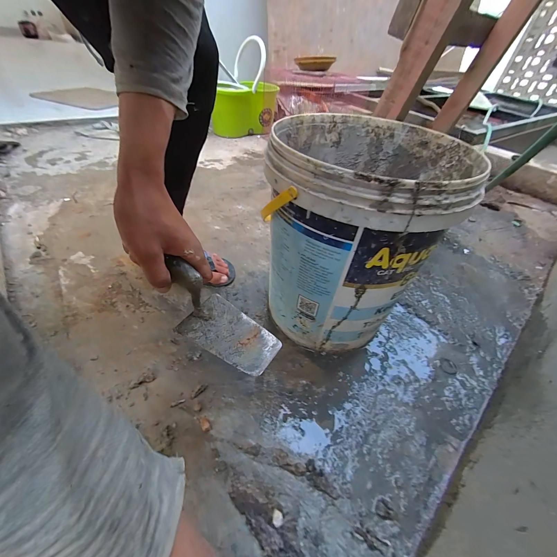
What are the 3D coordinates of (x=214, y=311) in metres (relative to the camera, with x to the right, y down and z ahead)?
(-0.078, 0.041, 0.309)

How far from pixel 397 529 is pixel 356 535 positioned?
0.187 feet

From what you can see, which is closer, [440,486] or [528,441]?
[528,441]

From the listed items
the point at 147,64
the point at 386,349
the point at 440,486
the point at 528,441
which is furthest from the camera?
the point at 386,349

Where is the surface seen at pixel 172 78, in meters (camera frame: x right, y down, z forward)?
(-0.102, -0.194, 0.244)

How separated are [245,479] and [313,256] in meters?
0.342

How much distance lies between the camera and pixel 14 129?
3.856 feet

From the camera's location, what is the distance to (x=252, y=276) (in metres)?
0.675

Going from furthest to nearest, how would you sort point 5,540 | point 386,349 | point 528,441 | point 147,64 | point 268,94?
point 268,94 > point 386,349 > point 528,441 > point 147,64 > point 5,540

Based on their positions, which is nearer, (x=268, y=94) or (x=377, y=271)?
(x=377, y=271)

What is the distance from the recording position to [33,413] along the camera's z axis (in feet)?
0.519

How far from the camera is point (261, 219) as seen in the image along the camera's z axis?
0.861 metres

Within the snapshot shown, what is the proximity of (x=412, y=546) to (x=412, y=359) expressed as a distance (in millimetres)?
288

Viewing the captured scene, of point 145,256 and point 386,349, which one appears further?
point 386,349

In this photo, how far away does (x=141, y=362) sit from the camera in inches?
19.11

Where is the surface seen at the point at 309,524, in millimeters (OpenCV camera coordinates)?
(42, 333, 342)

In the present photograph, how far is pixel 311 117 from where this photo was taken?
17.94 inches

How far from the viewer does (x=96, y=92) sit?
162.0 centimetres

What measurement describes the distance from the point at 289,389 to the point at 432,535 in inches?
10.29

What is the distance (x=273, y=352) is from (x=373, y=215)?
18.9 cm

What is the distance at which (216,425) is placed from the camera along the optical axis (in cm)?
41.9

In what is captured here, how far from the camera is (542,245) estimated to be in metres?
0.891

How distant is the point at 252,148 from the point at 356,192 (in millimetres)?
1203
